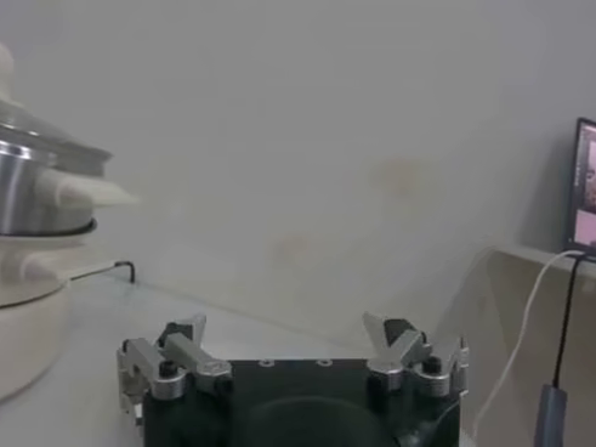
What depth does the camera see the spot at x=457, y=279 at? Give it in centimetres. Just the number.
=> 76
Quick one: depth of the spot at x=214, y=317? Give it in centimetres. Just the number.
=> 66
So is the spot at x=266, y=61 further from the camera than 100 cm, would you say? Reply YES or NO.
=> NO
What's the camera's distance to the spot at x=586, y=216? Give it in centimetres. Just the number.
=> 70
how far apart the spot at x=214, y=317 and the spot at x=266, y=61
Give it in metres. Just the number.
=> 0.46
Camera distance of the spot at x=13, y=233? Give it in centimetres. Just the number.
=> 27
